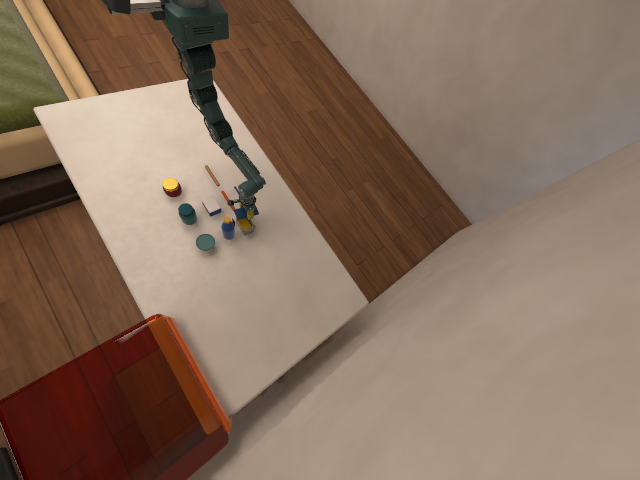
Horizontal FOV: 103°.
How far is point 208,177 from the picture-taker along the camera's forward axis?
5.016ft

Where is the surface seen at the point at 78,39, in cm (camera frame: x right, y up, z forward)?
(-236.1, 196.0, 247.6)

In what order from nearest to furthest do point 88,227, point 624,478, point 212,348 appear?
point 624,478
point 212,348
point 88,227

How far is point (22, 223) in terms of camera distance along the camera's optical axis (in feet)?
5.92

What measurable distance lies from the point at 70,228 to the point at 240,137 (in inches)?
57.32

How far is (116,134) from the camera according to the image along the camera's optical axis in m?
1.47

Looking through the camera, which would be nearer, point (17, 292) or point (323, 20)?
point (17, 292)

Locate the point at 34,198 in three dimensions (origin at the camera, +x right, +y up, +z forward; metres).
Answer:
(-1.987, 0.289, 1.763)

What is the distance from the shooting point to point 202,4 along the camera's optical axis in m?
0.79

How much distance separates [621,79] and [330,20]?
3.05 metres

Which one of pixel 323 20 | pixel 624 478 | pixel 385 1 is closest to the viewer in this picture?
pixel 624 478

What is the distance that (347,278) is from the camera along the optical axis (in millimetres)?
1543

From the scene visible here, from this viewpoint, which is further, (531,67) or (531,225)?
(531,67)

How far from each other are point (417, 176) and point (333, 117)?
125.2cm

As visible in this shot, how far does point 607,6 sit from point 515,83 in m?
0.58

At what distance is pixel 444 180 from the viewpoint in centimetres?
308.7

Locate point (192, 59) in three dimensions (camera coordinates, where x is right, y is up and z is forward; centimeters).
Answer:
(-45.9, 64.9, 91.1)

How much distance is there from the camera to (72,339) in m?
1.65

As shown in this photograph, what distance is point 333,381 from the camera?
44.63 inches

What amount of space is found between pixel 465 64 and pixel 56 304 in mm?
3816

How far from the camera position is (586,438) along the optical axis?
13.69 inches

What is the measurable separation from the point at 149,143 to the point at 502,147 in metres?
2.96

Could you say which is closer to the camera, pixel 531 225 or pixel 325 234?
pixel 531 225
